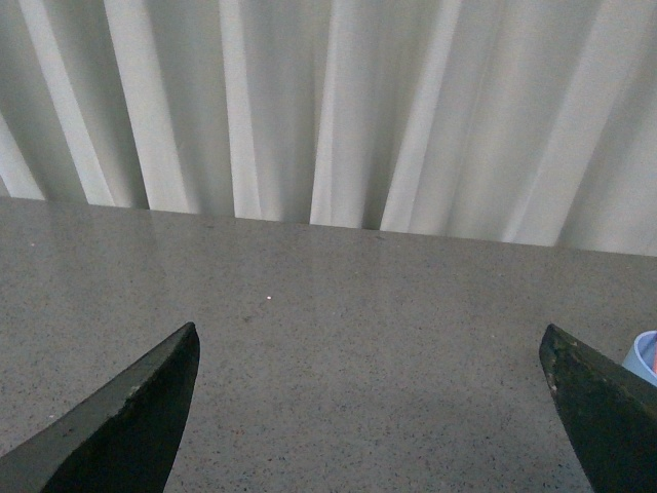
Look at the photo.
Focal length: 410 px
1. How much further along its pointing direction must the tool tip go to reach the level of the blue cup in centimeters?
16.2 cm
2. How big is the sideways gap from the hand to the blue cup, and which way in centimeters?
right: 24.2 cm
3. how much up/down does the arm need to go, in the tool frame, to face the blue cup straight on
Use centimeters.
down: 16.8 cm
